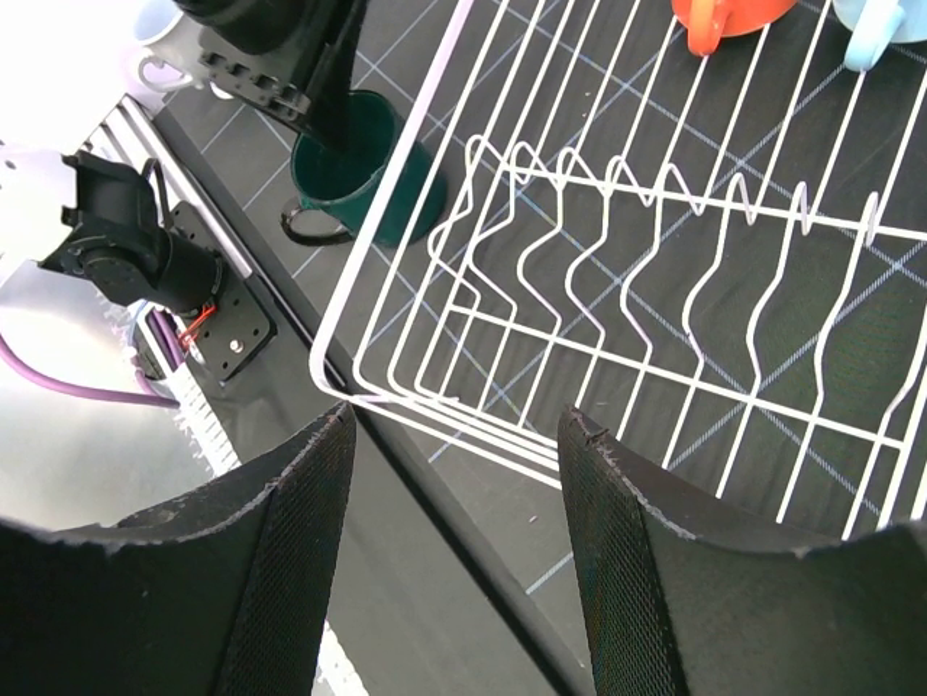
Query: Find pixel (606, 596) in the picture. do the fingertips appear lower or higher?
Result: Higher.
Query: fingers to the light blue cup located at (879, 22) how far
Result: 31.1 cm.
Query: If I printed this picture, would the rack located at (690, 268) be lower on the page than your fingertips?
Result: No.
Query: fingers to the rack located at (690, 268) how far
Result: 26.5 cm.
